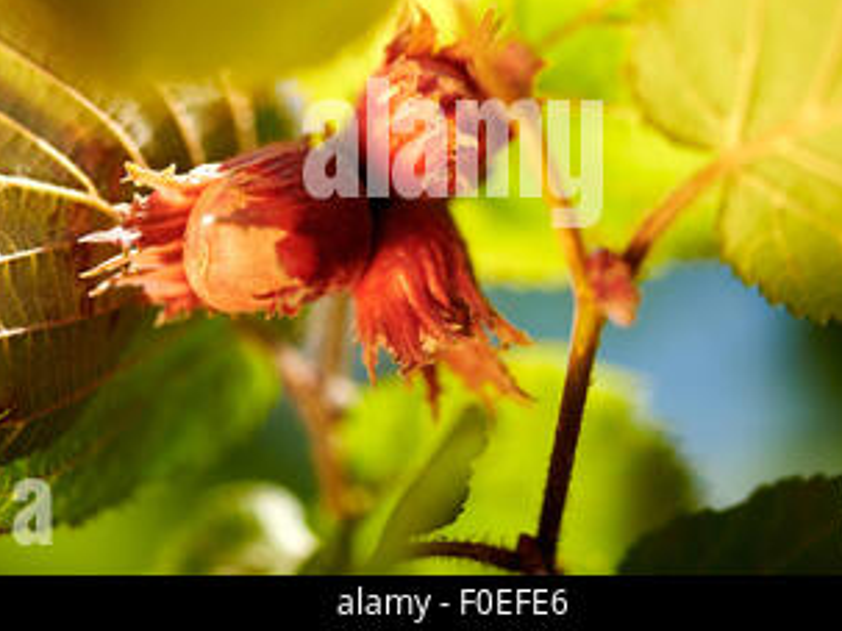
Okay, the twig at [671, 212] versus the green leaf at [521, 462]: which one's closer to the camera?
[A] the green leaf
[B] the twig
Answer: B
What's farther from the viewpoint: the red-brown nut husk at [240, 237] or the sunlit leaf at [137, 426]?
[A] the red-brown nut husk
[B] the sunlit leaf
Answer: B
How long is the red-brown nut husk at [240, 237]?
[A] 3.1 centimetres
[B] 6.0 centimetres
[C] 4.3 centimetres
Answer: A
